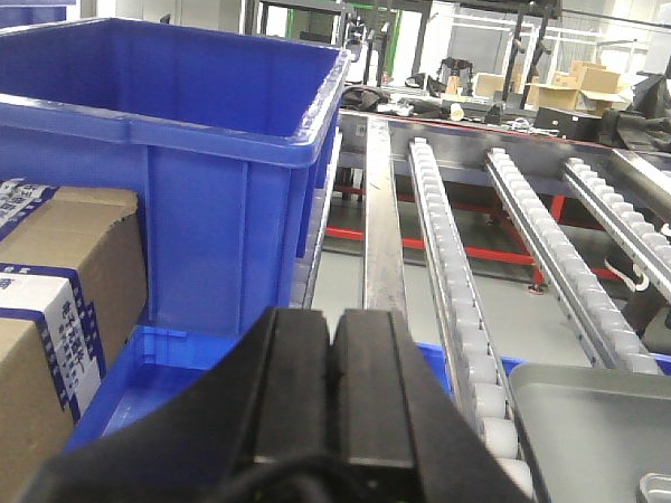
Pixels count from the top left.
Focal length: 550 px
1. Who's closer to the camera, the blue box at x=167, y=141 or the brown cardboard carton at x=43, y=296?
The brown cardboard carton
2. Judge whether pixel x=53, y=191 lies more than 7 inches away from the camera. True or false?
True
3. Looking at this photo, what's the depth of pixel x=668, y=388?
18.1 inches
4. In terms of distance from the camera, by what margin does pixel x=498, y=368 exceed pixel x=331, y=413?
15.2 inches
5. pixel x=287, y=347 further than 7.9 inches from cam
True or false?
False
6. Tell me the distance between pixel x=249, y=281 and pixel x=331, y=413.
12.5 inches
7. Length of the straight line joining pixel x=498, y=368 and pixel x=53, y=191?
14.5 inches
